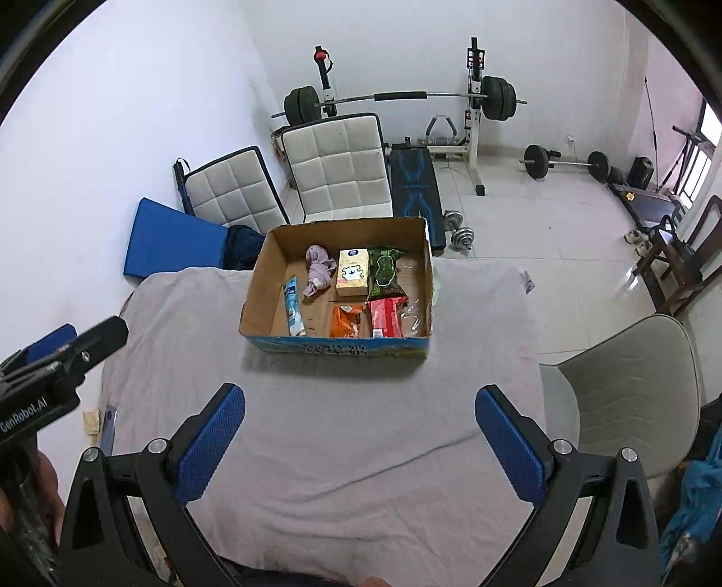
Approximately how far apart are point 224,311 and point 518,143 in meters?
2.458

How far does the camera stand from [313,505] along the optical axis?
38.1 cm

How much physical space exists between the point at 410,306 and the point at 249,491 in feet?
1.552

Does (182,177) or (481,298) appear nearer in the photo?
(481,298)

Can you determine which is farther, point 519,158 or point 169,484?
point 519,158

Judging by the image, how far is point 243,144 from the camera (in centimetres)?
136.8

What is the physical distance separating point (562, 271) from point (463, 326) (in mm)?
1272

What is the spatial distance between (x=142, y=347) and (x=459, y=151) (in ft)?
7.437

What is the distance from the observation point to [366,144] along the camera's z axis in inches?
36.79

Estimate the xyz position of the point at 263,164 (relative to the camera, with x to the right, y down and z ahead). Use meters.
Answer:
(-0.380, -0.564, 0.946)

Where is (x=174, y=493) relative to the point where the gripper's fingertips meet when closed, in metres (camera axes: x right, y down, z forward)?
(-0.050, 0.012, -0.081)

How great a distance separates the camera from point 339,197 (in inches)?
44.56

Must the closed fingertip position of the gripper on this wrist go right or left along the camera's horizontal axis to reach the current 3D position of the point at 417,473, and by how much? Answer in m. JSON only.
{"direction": "right", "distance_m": 0.093}

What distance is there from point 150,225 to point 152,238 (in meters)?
0.050

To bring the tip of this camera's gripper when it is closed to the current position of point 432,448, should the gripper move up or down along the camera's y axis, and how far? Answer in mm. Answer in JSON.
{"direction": "down", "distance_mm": 194}

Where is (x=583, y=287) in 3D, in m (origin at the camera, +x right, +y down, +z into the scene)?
(1.280, -0.114, 1.210)

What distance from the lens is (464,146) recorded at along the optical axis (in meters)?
1.784

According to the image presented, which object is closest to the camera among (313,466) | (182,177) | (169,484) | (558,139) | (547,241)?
(169,484)

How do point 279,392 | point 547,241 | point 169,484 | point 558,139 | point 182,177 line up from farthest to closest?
point 558,139
point 547,241
point 182,177
point 279,392
point 169,484

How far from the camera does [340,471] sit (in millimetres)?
406

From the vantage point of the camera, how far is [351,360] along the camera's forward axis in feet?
1.661

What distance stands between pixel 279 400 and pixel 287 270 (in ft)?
0.979

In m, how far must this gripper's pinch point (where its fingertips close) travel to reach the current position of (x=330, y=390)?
0.376

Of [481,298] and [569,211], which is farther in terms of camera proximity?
[569,211]

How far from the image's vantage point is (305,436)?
0.446m

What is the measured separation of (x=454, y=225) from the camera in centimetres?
149.2

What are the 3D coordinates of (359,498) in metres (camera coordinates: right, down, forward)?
(0.000, 0.313, 0.379)
